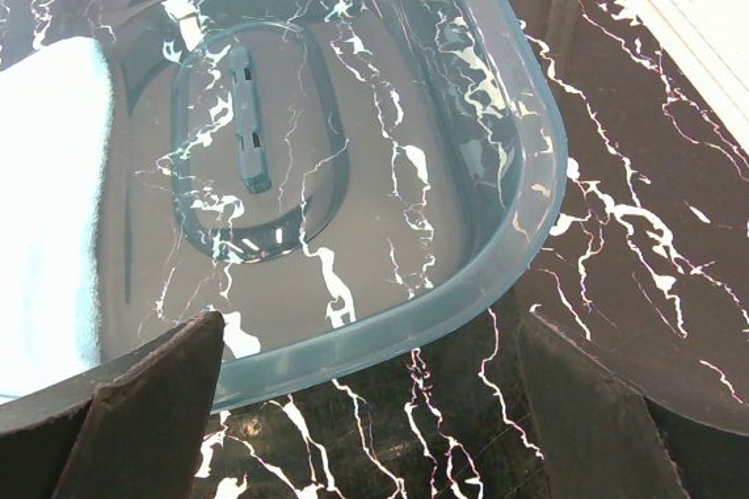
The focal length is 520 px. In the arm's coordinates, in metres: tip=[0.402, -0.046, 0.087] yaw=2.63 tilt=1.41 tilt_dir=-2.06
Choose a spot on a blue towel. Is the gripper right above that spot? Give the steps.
Blue towel: pixel (29, 128)
Going straight down, the gripper lands at: (397, 397)
Error right in the picture ≈ -0.224 m
Error up in the picture ≈ 0.175 m
Picture right, in the arm's axes = (cos(yaw), sin(yaw)) = (cos(2.63), sin(2.63)) = (-0.872, 0.490)
Picture up, in the arm's axes = (-sin(yaw), cos(yaw)) = (-0.490, -0.872)
Move = error right × picture right + error up × picture up = -0.224 × (-0.872, 0.490) + 0.175 × (-0.490, -0.872) = (0.110, -0.262) m
Goal = tip + move = (0.402, -0.046) + (0.110, -0.262) = (0.512, -0.308) m
Distance to move = √(0.110² + (-0.262)²) = 0.284 m
Lined up (within 0.02 m)? 0.284 ≥ 0.02, so no
